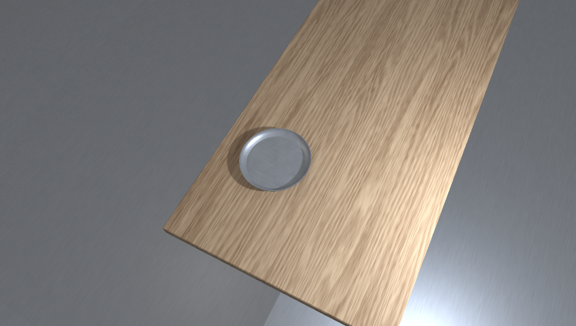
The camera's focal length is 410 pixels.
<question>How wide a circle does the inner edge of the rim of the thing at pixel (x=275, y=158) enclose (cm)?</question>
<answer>around 17cm</answer>
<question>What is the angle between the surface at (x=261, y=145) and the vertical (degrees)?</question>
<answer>around 89°</answer>
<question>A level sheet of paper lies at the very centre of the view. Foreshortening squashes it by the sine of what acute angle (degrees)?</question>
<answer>around 60°</answer>
